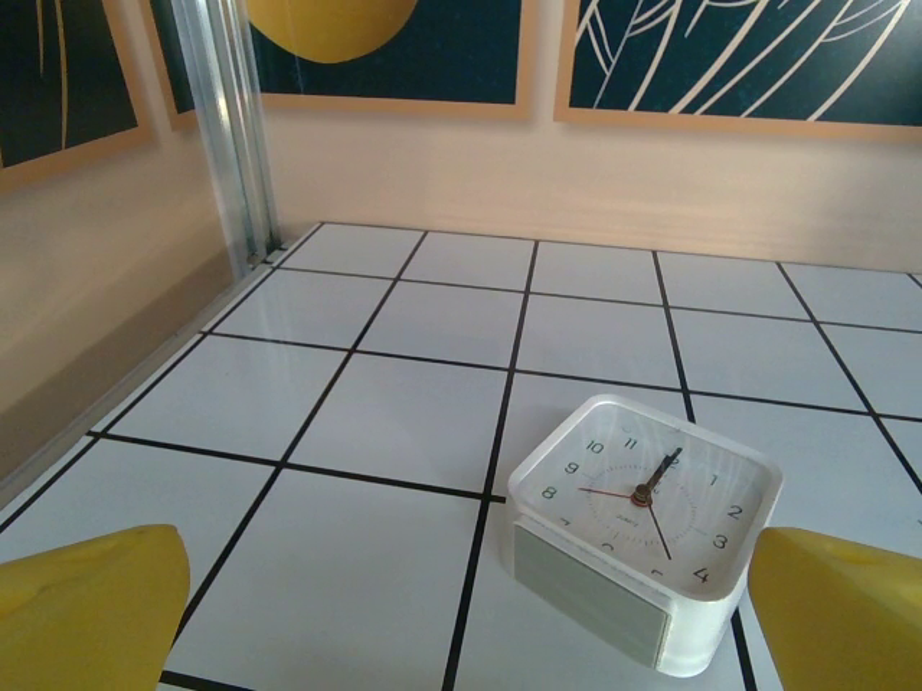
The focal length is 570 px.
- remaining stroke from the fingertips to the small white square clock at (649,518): 3.5 in
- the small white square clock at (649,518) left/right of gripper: right
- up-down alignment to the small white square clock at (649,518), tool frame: 2.9 in down
